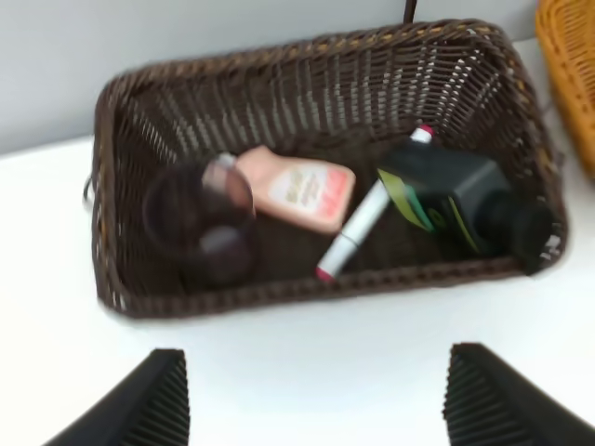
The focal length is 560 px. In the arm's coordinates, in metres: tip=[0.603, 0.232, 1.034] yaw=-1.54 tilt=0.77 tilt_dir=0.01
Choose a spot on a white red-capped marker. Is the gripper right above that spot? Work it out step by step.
White red-capped marker: at (354, 232)
Where the gripper would land: (299, 420)
Error right in the image: about 0.044 m
Error up in the image: about 0.134 m
Image right, in the arm's axes = (cos(yaw), sin(yaw)) = (cos(-1.54), sin(-1.54)) = (0.031, -1.000)
Image up, in the arm's axes = (-sin(yaw), cos(yaw)) = (1.000, 0.031)
Move = error right * image right + error up * image up = 0.044 * (0.031, -1.000) + 0.134 * (1.000, 0.031) = (0.135, -0.040) m
Goal = tip + move = (0.603, 0.232) + (0.135, -0.040) = (0.738, 0.192) m
Length of the move = sqrt(0.135^2 + (-0.040)^2) = 0.141 m
Lined up (within 0.02 m)? 0.141 >= 0.02, so no
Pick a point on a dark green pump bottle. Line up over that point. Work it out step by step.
Dark green pump bottle: at (456, 199)
Where the gripper would land: (299, 420)
Error right in the image: about 0.095 m
Error up in the image: about 0.120 m
Image right, in the arm's axes = (cos(yaw), sin(yaw)) = (cos(-1.54), sin(-1.54)) = (0.031, -1.000)
Image up, in the arm's axes = (-sin(yaw), cos(yaw)) = (1.000, 0.031)
Move = error right * image right + error up * image up = 0.095 * (0.031, -1.000) + 0.120 * (1.000, 0.031) = (0.123, -0.091) m
Goal = tip + move = (0.603, 0.232) + (0.123, -0.091) = (0.726, 0.141) m
Length of the move = sqrt(0.123^2 + (-0.091)^2) = 0.153 m
Lined up already (within 0.02 m)? 0.153 >= 0.02, so no
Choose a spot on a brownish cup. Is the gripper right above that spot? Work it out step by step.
Brownish cup: at (201, 218)
Where the gripper would land: (299, 420)
Error right in the image: about -0.077 m
Error up in the image: about 0.155 m
Image right, in the arm's axes = (cos(yaw), sin(yaw)) = (cos(-1.54), sin(-1.54)) = (0.031, -1.000)
Image up, in the arm's axes = (-sin(yaw), cos(yaw)) = (1.000, 0.031)
Move = error right * image right + error up * image up = -0.077 * (0.031, -1.000) + 0.155 * (1.000, 0.031) = (0.153, 0.082) m
Goal = tip + move = (0.603, 0.232) + (0.153, 0.082) = (0.756, 0.314) m
Length of the move = sqrt(0.153^2 + 0.082^2) = 0.174 m
Lined up (within 0.02 m)? 0.174 >= 0.02, so no
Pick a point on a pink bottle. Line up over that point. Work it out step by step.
Pink bottle: at (297, 191)
Where the gripper would land: (299, 420)
Error right in the image: about 0.001 m
Error up in the image: about 0.162 m
Image right, in the arm's axes = (cos(yaw), sin(yaw)) = (cos(-1.54), sin(-1.54)) = (0.031, -1.000)
Image up, in the arm's axes = (-sin(yaw), cos(yaw)) = (1.000, 0.031)
Move = error right * image right + error up * image up = 0.001 * (0.031, -1.000) + 0.162 * (1.000, 0.031) = (0.162, 0.004) m
Goal = tip + move = (0.603, 0.232) + (0.162, 0.004) = (0.765, 0.236) m
Length of the move = sqrt(0.162^2 + 0.004^2) = 0.162 m
Lined up already (within 0.02 m)? 0.162 >= 0.02, so no
